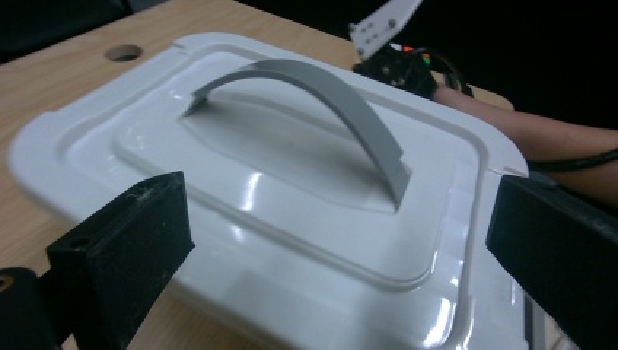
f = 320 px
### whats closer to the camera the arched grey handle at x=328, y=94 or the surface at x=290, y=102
the arched grey handle at x=328, y=94

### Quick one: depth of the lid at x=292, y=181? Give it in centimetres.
approx. 16.0 centimetres

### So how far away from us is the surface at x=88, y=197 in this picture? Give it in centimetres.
approx. 14.1 centimetres

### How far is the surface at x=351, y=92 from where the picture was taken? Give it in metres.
approx. 0.154 metres

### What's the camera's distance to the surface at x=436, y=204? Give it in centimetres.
approx. 16.3 centimetres

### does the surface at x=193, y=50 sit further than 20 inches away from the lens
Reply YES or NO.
NO

